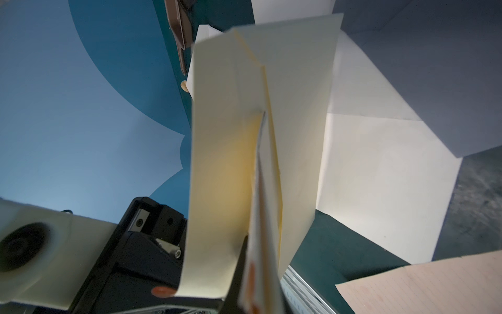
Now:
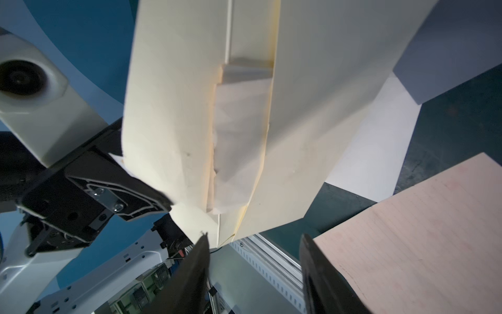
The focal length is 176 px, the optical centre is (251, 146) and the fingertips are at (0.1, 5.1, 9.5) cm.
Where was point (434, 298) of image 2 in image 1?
out of view
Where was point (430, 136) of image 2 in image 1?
[483, 199]
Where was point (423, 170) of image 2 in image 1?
[474, 241]
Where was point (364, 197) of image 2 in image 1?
[393, 254]
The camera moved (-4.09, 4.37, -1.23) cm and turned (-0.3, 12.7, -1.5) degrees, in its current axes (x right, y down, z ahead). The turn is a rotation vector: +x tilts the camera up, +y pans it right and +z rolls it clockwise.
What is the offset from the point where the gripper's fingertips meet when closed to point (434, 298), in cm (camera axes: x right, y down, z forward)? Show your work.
Match in image 1: out of view, so can't triangulate
Depth by eye ≈ 19.5 cm
Right of the camera ≈ 20.1 cm
Down from the camera ≈ 15.7 cm
From the fingertips = (right, down, depth) − fingertips = (20.1, 15.7, 19.5) − (0.1, 5.1, 9.5) = (20.0, 10.6, 10.0) cm
Would closing now pinch that exact spot? no
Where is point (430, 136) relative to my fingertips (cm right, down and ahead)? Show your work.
Match in image 1: (483, 199)
Lens distortion: small
With the camera's turn undone = (483, 199) rotated by (0.3, -12.7, 1.5) degrees = (398, 191)
Shift in y = 191 − 136 = 55 px
Pixels from centre = 191 − 146 = 45 px
Depth = (focal length × move down − pixels from centre × move ahead) / shift = (176 × 4.37 − 45 × (-1.23)) / 55 = (769.12 − (-55.35)) / 55 = 824.47 / 55 = 15.0 cm
Right of the camera = (x − centre x) × depth / focal length = (430 − 251) × 15.0 / 176 = 15.3 cm
Down from the camera = (y − centre y) × depth / focal length = (136 − 146) × 15.0 / 176 = -0.9 cm
From the fingertips = (right, down, depth) − fingertips = (15.3, -0.9, 15.0) − (0.1, 5.1, 9.5) = (15.2, -6.0, 5.5) cm
Would closing now pinch that exact spot? no
